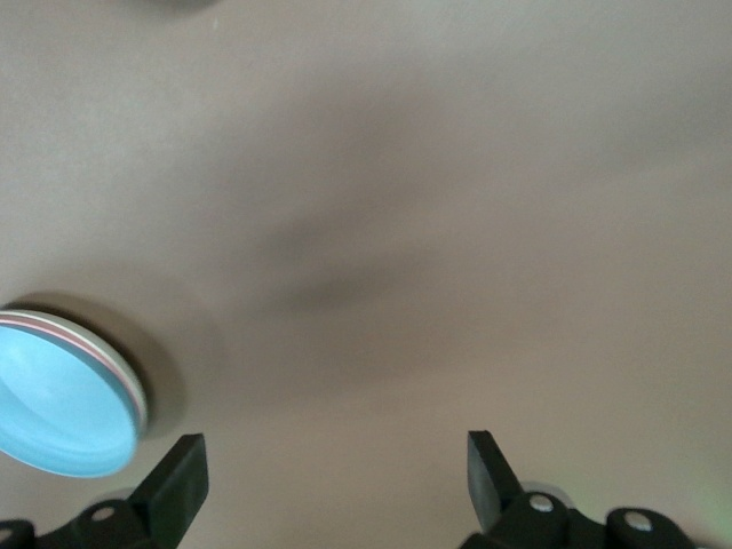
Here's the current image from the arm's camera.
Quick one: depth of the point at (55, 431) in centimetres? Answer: around 46.5 cm
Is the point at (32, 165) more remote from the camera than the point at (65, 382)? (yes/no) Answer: no
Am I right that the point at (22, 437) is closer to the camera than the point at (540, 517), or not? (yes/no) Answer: no
